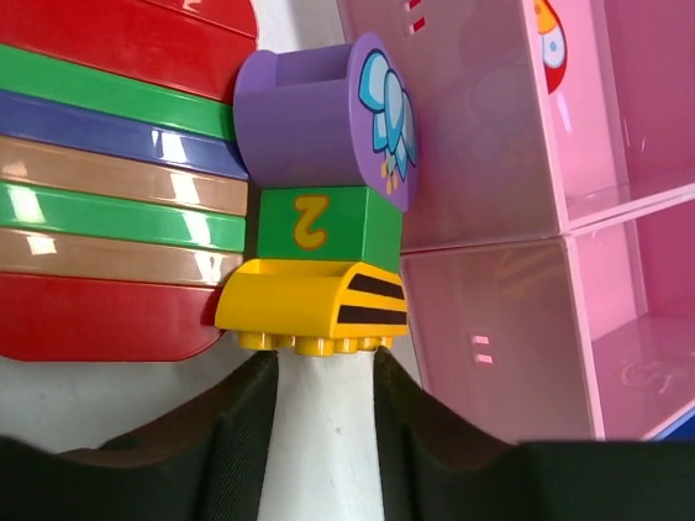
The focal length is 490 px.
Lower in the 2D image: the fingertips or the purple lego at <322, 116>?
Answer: the fingertips
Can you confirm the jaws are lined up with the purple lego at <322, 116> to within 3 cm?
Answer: nope
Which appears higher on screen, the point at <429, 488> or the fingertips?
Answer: the fingertips
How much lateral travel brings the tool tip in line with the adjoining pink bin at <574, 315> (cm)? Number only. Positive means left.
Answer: -6.9
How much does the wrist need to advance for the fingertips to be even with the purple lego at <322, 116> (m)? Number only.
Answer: 0.021
